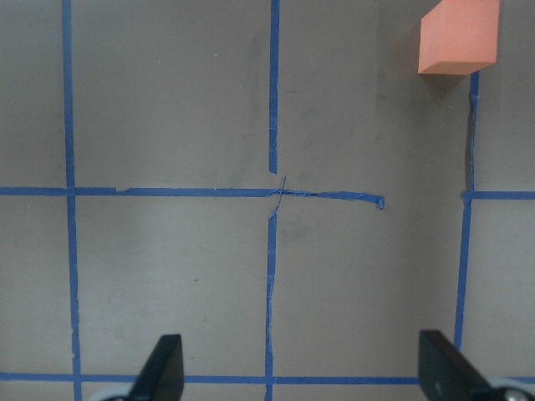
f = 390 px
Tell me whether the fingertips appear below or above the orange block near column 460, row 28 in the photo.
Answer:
Below.
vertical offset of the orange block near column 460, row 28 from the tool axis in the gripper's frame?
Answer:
21.0 cm up.
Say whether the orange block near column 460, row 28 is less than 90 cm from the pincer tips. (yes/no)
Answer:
Yes.
